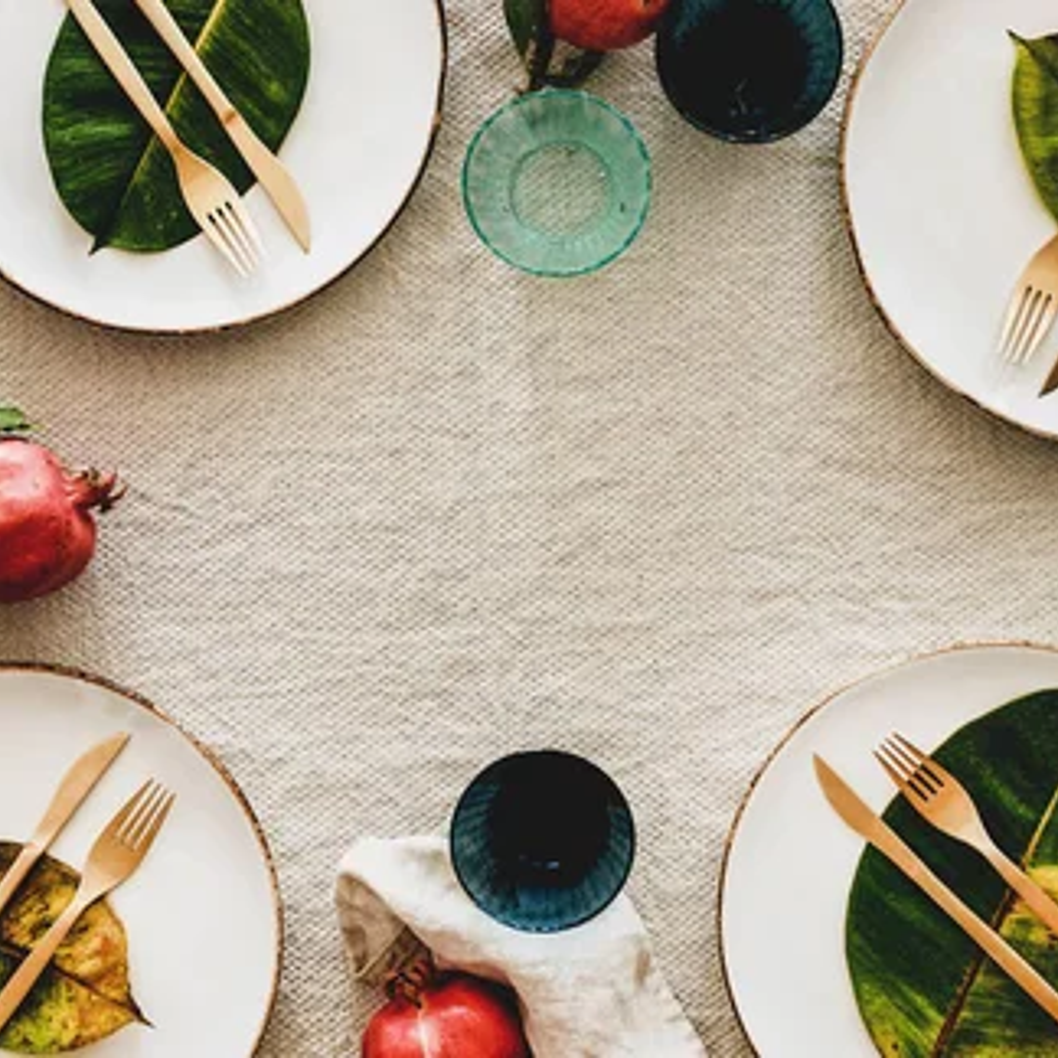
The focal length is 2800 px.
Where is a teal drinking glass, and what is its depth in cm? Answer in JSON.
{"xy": [556, 184], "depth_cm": 135.9}
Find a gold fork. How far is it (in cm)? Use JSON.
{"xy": [974, 834], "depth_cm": 133.2}
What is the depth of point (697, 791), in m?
1.365
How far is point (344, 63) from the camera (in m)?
1.349
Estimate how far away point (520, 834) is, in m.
1.335
